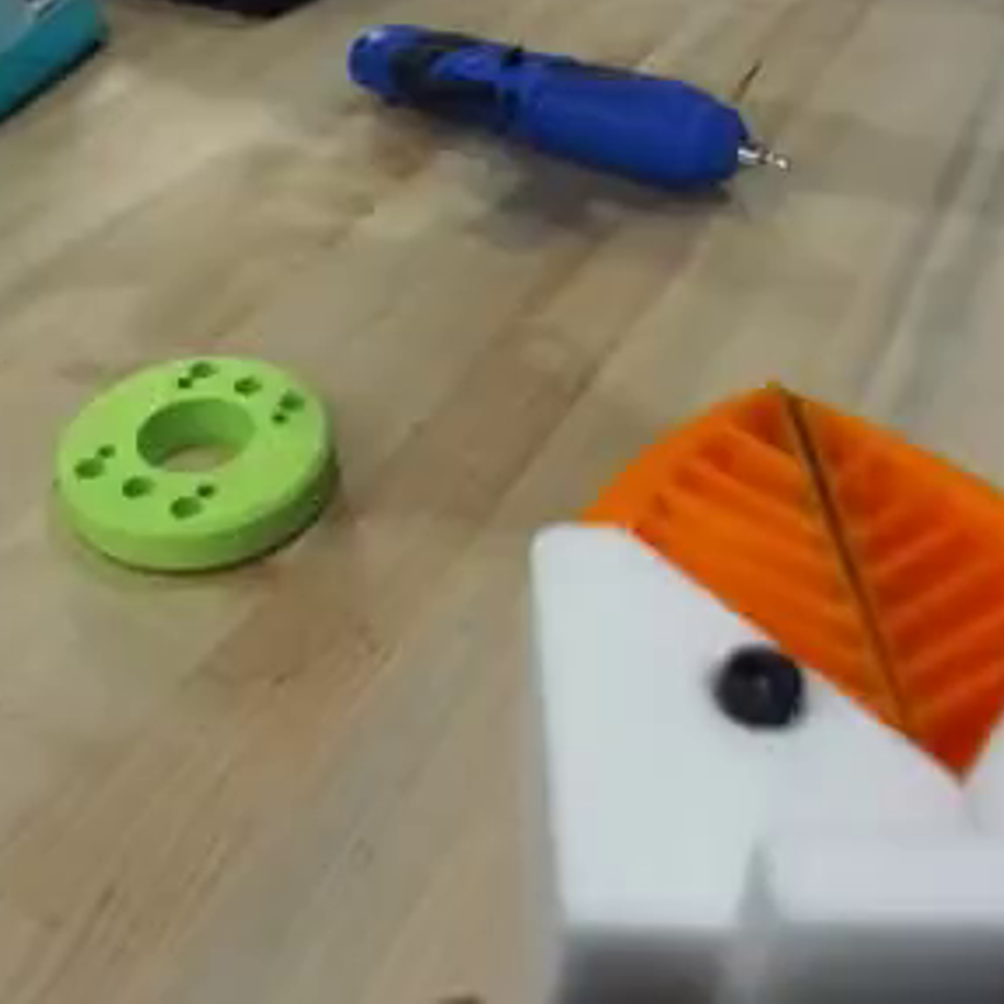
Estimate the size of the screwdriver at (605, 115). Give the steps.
Real span: about 21.6 cm
Opposite edges: (356, 42), (779, 166)
Apparent span = sqrt((779 - 356)^2 + (166 - 42)^2) = 441 px
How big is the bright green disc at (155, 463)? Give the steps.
Real span: about 8.8 cm
Opposite edges: (57, 463), (334, 463)
Apparent span = 334 - 57 = 277 px
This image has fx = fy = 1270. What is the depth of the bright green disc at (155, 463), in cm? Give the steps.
Distance = focal length * real span / apparent span = 1270 * 8.8 / 277 = 40.3 cm
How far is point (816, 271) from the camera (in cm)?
52.7
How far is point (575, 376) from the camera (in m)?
0.472
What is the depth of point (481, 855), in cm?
31.9
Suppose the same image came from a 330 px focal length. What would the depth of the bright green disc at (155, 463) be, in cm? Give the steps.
Distance = focal length * real span / apparent span = 330 * 8.8 / 277 = 10.5 cm
